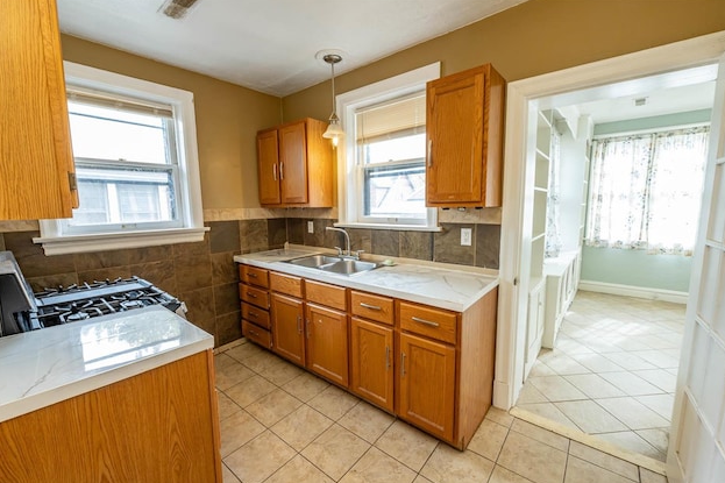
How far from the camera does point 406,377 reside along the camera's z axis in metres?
1.84

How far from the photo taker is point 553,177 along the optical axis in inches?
136

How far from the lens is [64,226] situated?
7.01 feet

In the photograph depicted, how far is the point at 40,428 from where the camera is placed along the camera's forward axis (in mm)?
814

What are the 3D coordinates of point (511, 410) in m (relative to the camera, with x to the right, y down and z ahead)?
(1.01, 1.15, 2.08)

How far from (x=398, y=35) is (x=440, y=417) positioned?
2.48 metres

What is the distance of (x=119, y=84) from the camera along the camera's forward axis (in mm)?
2243

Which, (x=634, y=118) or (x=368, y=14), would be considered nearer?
(x=368, y=14)

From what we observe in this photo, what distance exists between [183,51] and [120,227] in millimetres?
1434

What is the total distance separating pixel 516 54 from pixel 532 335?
2048 millimetres

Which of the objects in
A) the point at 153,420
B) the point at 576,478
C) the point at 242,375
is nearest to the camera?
the point at 153,420

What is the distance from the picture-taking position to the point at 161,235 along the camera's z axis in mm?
2520

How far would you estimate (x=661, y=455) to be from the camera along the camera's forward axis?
5.58 ft

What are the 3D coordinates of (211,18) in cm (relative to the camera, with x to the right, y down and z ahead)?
(-95, -140, 191)

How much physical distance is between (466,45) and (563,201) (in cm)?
312

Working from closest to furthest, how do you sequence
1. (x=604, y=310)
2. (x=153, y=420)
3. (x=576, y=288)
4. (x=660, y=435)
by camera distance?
(x=153, y=420)
(x=660, y=435)
(x=604, y=310)
(x=576, y=288)

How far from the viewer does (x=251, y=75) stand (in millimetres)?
2738

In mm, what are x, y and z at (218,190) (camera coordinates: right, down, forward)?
(-1358, -481, 2874)

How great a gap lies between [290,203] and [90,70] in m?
1.67

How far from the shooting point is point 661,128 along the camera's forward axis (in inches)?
160

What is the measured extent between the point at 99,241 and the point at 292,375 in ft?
5.80

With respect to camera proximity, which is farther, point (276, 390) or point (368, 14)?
point (276, 390)

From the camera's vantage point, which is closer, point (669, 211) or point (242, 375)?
point (242, 375)
